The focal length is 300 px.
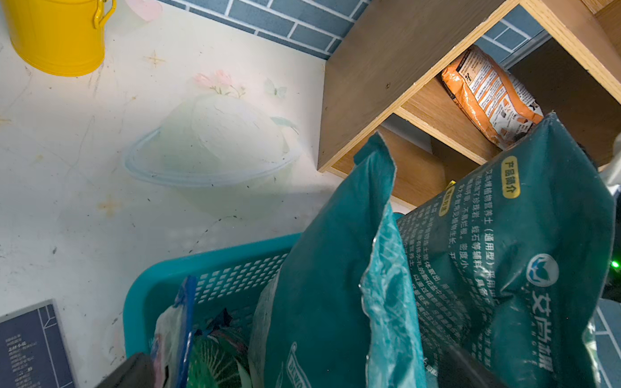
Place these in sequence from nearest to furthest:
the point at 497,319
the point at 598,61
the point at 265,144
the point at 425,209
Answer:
the point at 497,319 → the point at 425,209 → the point at 598,61 → the point at 265,144

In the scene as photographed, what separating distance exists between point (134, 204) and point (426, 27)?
386 millimetres

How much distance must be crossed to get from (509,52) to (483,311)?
2.325 feet

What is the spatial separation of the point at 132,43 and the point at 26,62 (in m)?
0.13

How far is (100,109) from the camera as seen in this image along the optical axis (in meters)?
0.35

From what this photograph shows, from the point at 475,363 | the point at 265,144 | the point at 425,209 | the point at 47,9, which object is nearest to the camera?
the point at 475,363

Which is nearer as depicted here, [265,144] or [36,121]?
[36,121]

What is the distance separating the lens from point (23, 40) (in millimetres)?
307

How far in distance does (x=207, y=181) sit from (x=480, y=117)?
39.8 centimetres

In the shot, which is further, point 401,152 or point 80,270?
point 401,152

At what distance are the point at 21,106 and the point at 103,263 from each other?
18.8 cm

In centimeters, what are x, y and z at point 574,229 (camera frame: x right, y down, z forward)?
(14.6, 1.8, 17.3)

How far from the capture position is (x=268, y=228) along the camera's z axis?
41.7cm

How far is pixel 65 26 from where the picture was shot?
0.30 metres

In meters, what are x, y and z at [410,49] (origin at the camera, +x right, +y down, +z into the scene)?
(0.118, -0.162, 0.359)

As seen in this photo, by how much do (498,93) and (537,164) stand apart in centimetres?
30.8

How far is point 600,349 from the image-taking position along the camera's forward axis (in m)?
0.69

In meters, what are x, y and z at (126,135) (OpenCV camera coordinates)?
(-0.228, -0.067, 0.359)

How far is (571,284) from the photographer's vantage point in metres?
0.17

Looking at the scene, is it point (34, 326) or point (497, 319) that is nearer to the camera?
point (497, 319)

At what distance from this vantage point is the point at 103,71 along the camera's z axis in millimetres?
374

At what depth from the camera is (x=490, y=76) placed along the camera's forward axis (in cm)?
43.7

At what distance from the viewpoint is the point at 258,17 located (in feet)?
1.75
